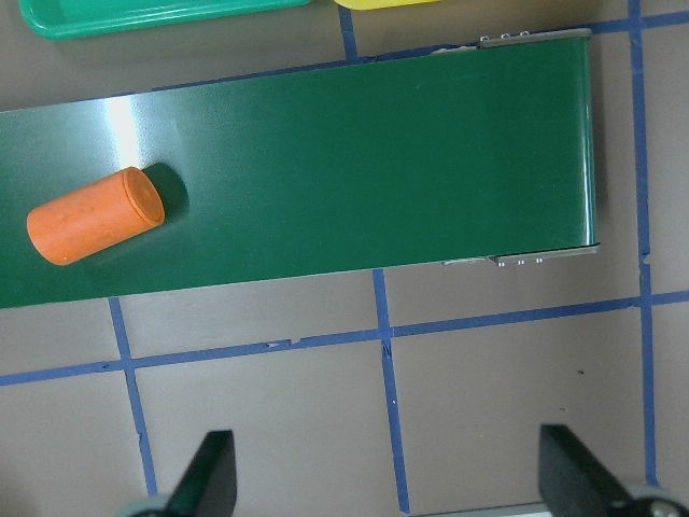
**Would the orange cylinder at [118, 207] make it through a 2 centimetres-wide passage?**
No

